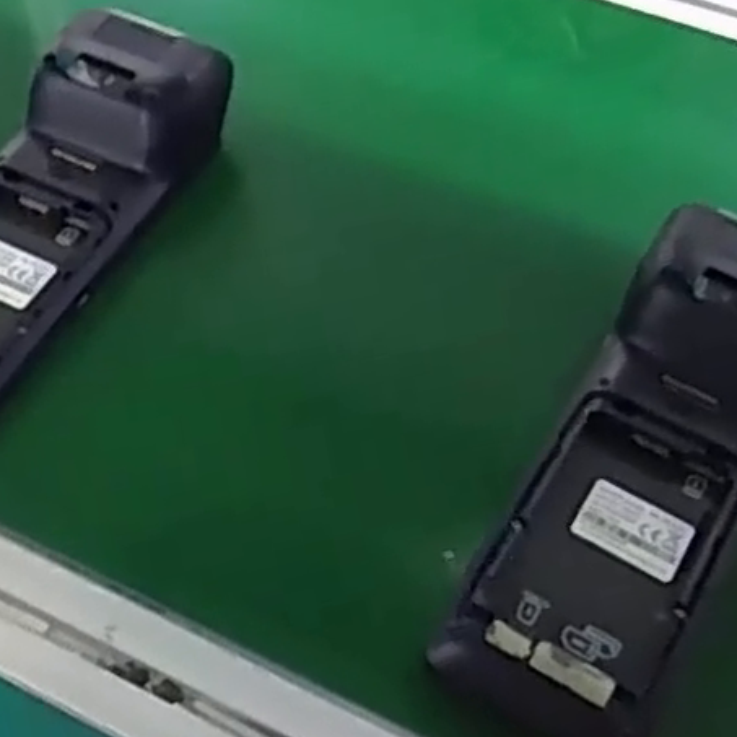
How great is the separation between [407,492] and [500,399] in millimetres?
62

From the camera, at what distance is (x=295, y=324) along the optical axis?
55.1cm

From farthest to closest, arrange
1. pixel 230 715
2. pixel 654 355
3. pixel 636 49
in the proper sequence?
1. pixel 636 49
2. pixel 654 355
3. pixel 230 715

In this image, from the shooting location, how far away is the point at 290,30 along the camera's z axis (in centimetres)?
67.5

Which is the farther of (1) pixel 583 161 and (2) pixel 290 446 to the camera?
(1) pixel 583 161

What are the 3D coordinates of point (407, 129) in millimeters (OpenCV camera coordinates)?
(24, -145, 672)

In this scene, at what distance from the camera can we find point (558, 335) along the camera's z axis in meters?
0.482

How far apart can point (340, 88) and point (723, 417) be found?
0.346m

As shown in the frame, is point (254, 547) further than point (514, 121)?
No

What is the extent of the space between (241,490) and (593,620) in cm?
20.6

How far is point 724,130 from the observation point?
0.590 metres

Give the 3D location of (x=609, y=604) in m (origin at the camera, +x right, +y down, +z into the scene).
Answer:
(0.085, 0.083, 0.402)

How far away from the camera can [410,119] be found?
0.671m

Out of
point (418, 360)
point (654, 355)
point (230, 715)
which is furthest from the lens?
point (418, 360)

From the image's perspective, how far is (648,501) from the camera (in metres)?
0.424

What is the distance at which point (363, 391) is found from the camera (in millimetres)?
536

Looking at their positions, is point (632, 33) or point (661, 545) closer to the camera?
point (661, 545)

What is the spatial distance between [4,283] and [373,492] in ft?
0.622

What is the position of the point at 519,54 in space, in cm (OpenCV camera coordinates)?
(8.9, -18.4, 64.5)

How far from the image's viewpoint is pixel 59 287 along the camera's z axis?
1.564 ft

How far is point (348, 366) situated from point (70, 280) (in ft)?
0.454

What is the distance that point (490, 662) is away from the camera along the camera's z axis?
38.8cm

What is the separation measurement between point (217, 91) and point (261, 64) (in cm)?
18.1
